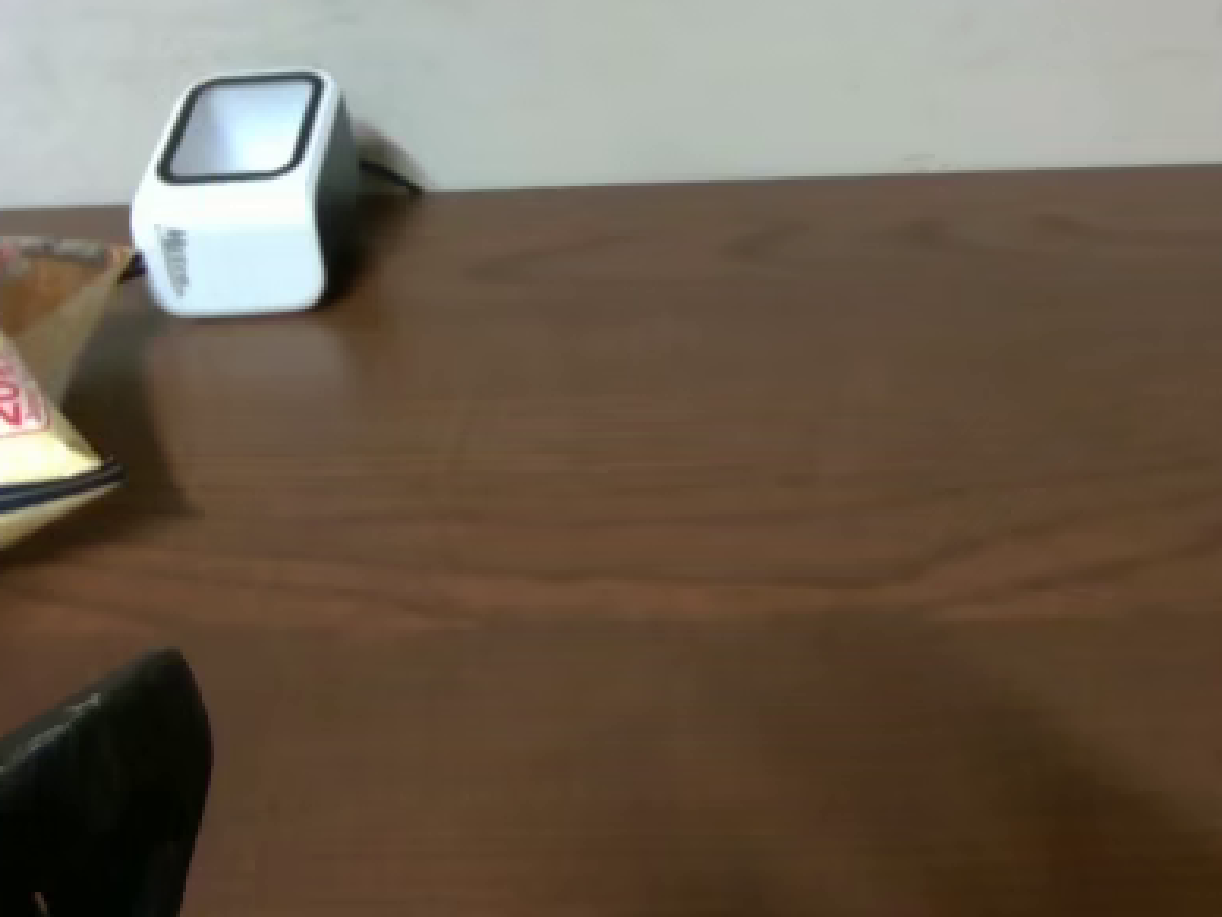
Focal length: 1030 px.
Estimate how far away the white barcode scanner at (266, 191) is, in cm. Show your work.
True span ≈ 10.3 cm
Endpoints: (137, 200), (357, 186)
Span in pixels = √((357 - 137)² + (200 - 186)²) = 220 px
Depth = focal length · true span / span in pixels = 1030 · 10.3 / 220 = 48.2 cm
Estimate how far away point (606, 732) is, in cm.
28.2
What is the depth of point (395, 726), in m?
0.288
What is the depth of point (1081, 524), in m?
0.342
